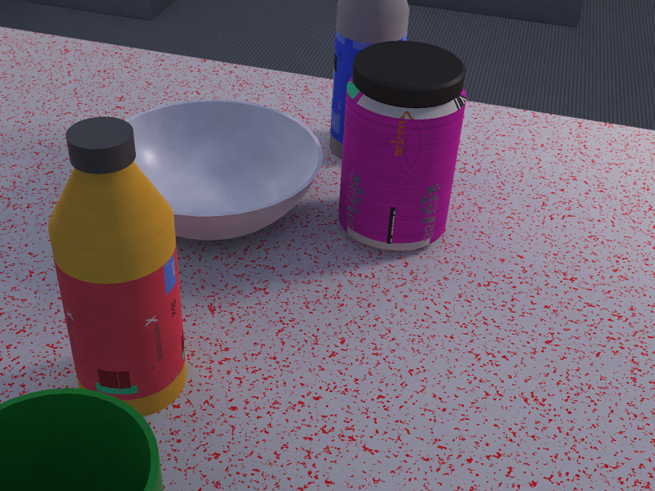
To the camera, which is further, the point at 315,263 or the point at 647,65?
the point at 647,65

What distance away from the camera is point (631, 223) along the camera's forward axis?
0.623 m

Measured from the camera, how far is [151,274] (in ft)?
1.314

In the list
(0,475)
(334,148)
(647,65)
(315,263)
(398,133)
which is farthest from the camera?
(647,65)

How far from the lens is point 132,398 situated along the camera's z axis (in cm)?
44.1

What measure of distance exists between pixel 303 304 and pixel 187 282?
78 millimetres

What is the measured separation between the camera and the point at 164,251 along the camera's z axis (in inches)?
15.87

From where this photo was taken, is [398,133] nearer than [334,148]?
Yes

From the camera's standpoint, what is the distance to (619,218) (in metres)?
0.627

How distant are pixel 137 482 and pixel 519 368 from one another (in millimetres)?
244

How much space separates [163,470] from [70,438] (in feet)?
0.290

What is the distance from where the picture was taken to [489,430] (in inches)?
17.94

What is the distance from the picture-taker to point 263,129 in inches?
25.27

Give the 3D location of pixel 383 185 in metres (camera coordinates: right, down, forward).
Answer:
(0.037, -0.040, 0.543)

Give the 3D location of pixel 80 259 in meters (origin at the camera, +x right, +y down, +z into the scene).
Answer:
(-0.115, 0.006, 0.385)

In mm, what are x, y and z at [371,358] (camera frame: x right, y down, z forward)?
(26, 68, 496)

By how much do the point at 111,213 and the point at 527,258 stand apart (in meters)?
0.315

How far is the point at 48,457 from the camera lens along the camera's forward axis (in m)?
0.350

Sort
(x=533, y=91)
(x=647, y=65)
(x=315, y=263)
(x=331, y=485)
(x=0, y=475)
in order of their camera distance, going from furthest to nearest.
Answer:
(x=647, y=65)
(x=533, y=91)
(x=315, y=263)
(x=331, y=485)
(x=0, y=475)

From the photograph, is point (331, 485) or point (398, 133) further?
point (398, 133)

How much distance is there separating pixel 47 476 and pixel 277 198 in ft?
0.985

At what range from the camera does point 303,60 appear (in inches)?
98.56

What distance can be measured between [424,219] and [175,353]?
0.203 m
